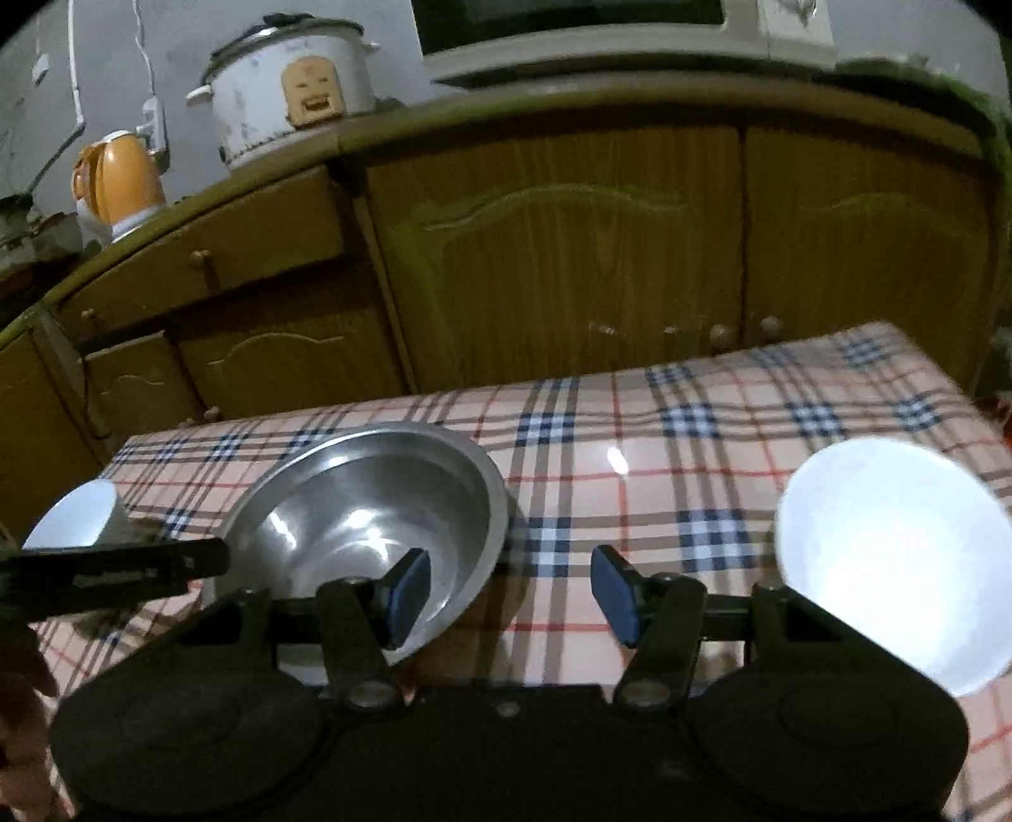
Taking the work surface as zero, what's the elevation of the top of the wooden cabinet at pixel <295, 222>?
19.2cm
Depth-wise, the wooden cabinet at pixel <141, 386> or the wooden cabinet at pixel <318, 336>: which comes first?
the wooden cabinet at pixel <318, 336>
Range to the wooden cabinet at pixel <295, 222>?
42.1cm
